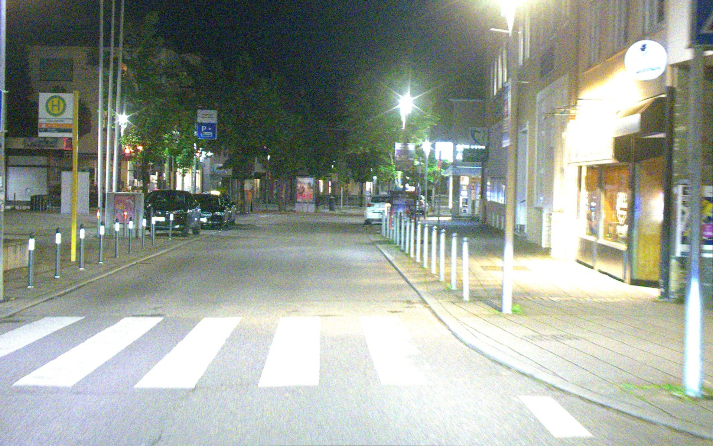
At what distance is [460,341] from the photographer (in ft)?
45.8

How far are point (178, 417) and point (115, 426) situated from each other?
489 millimetres

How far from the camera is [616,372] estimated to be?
430 inches

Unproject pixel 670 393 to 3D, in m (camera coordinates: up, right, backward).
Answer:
(-1.32, 2.41, -9.68)

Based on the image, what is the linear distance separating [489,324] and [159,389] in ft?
19.3

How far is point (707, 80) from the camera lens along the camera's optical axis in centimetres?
1836

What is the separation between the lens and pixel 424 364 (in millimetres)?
11923

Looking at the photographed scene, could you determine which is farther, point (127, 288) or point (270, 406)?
point (127, 288)

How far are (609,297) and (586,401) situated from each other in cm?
1040

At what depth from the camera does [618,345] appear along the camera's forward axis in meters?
13.1

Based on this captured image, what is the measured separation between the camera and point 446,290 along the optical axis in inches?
809

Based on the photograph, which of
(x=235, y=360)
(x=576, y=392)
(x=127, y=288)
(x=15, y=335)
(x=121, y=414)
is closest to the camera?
(x=121, y=414)

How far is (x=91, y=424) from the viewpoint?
8.64 metres

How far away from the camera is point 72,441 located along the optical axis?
8132 millimetres

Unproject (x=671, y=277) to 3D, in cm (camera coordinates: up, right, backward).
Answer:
(-100, 542, -2172)

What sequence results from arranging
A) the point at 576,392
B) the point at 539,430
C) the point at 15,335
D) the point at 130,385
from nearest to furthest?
the point at 539,430, the point at 576,392, the point at 130,385, the point at 15,335

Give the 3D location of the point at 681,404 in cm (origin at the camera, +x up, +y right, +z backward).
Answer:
(-135, 239, -928)

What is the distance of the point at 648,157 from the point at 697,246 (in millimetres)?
3893

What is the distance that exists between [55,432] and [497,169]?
57.4 meters

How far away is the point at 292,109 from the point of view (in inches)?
3129

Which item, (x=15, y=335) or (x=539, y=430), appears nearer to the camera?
(x=539, y=430)

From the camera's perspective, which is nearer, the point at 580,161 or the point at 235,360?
the point at 235,360

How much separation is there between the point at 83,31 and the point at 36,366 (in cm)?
7031
